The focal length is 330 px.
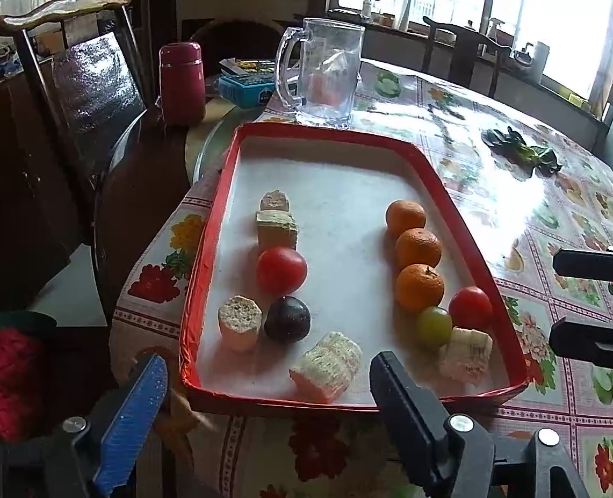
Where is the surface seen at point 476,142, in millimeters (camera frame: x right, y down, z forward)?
(294, -183, 495)

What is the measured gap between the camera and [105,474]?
0.052 metres

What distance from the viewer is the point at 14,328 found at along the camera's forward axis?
1.098 ft

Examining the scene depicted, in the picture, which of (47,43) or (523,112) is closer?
(47,43)

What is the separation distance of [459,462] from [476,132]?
23.38 inches

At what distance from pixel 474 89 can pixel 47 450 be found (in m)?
1.857

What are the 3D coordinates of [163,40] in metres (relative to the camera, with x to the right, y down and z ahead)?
(-0.734, -1.163, 1.424)

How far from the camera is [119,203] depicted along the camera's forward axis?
32.0 cm

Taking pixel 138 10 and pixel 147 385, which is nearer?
pixel 147 385

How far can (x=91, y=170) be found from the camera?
1.870 ft

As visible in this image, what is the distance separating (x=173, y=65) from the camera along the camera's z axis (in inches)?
16.03

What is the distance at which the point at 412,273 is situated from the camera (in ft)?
0.703

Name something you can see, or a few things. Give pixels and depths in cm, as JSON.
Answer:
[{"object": "maroon flask", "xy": [181, 83], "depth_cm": 42.7}, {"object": "blue box", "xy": [246, 87], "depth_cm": 44.7}, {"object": "red-rimmed tray", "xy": [449, 216], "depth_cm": 28.8}, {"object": "wooden chair", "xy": [90, 93], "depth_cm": 50.7}, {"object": "dark plum", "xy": [287, 319], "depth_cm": 17.9}, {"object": "green grape", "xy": [434, 323], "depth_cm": 19.3}]

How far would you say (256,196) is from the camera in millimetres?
295

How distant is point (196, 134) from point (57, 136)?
29.9 centimetres

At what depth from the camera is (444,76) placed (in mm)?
1408

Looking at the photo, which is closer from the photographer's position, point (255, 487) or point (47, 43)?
point (255, 487)

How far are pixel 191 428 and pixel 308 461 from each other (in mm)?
73
